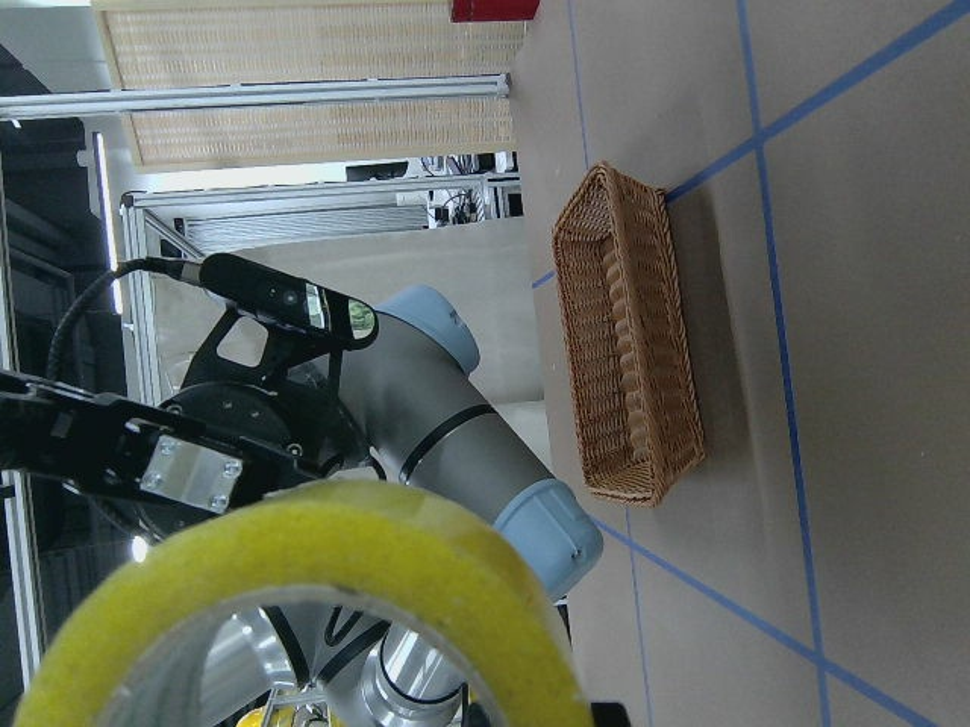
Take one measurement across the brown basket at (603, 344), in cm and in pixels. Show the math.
Real size ≈ 32.7 cm
Edge pixels: (598, 166), (650, 505)
Size in pixels = √((650 - 598)² + (505 - 166)²) = 343 px
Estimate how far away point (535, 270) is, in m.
1.268
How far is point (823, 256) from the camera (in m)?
0.470
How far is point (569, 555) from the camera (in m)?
0.415
